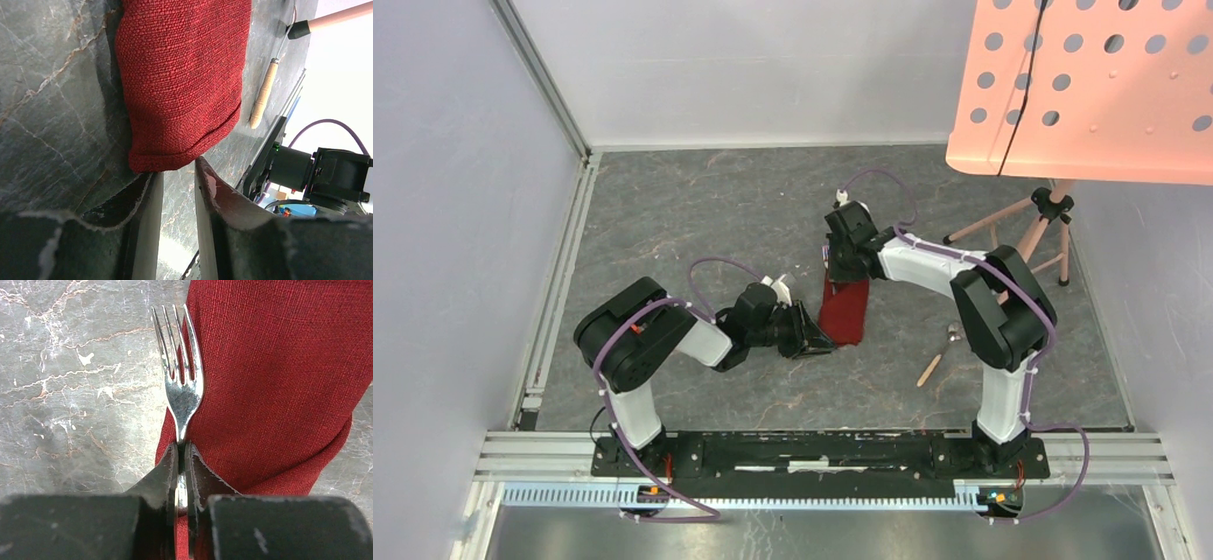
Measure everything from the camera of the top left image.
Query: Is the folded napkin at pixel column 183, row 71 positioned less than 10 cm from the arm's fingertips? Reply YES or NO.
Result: YES
